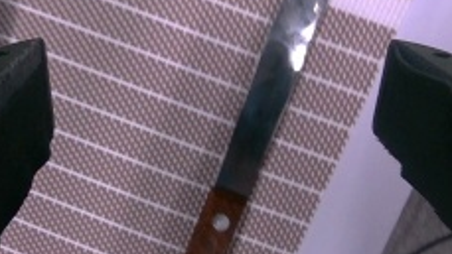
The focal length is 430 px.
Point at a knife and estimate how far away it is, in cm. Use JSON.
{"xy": [304, 2], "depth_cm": 14.5}
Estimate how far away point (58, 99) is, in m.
0.16
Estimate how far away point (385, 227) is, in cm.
15.6
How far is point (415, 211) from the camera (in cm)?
15.4
